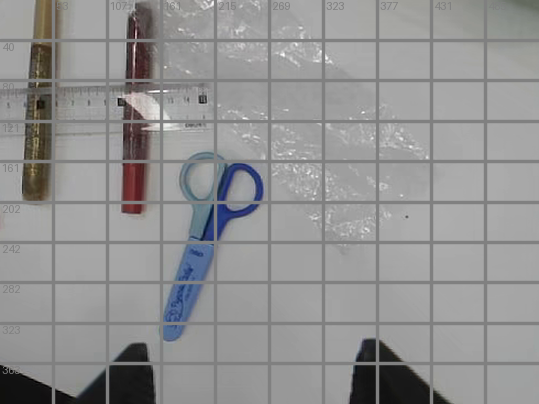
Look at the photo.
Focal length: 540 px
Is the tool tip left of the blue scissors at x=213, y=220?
No
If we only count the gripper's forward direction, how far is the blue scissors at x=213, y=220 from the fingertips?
218 millimetres
